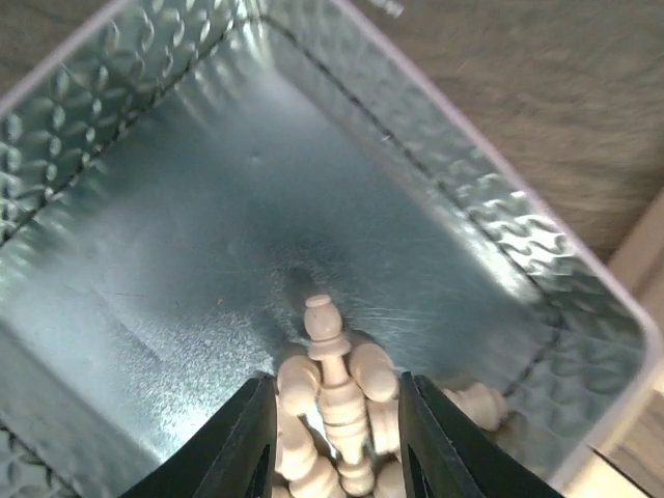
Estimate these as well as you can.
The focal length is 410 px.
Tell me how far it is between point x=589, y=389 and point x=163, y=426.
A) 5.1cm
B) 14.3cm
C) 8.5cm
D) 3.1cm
B) 14.3cm
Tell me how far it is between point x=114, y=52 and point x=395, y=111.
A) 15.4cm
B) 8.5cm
B) 8.5cm
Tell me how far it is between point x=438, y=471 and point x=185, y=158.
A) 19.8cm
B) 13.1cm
B) 13.1cm
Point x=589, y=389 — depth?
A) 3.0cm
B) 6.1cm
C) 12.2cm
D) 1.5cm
C) 12.2cm
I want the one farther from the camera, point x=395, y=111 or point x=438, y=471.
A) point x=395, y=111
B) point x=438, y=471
A) point x=395, y=111
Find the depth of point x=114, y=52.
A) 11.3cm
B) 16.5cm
A) 11.3cm
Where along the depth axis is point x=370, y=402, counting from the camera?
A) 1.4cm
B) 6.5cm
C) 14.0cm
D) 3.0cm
C) 14.0cm
